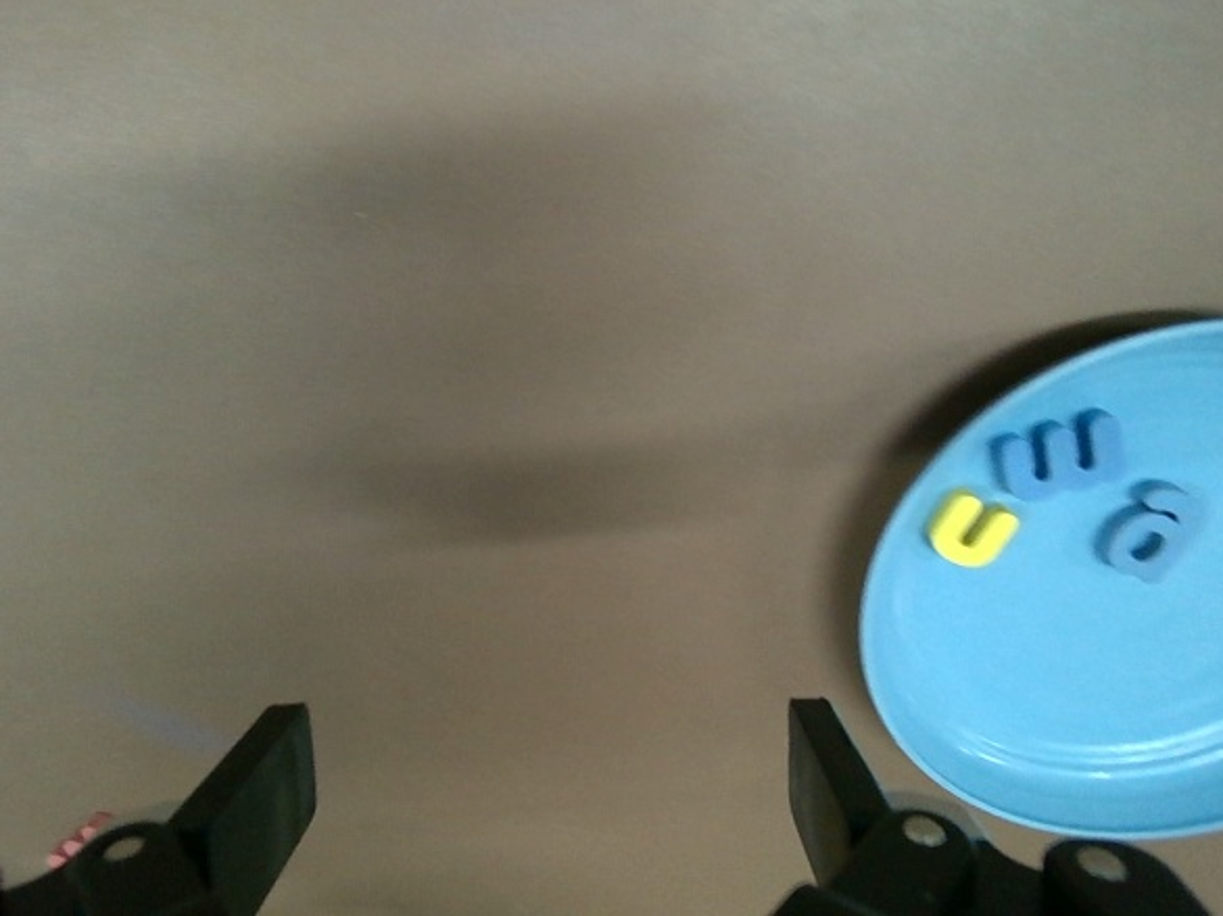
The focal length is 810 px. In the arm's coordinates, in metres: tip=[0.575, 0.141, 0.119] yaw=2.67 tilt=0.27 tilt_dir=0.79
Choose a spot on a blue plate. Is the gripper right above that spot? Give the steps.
Blue plate: at (1071, 675)
Where the gripper would land: (600, 461)
Offset right in the image ≈ 0.174 m
Offset up in the image ≈ -0.082 m
Image right, in the arm's axes = (cos(yaw), sin(yaw)) = (cos(2.67), sin(2.67)) = (-0.891, 0.454)
Image up, in the arm's axes = (-sin(yaw), cos(yaw)) = (-0.454, -0.891)
Move = offset right × image right + offset up × image up = 0.174 × (-0.891, 0.454) + (-0.082) × (-0.454, -0.891) = (-0.118, 0.152) m
Target = tip + move = (0.575, 0.141) + (-0.118, 0.152) = (0.457, 0.293) m
Length of the move = √((-0.118)² + 0.152²) = 0.192 m
Lined up (within 0.02 m)? 0.192 ≥ 0.02, so no
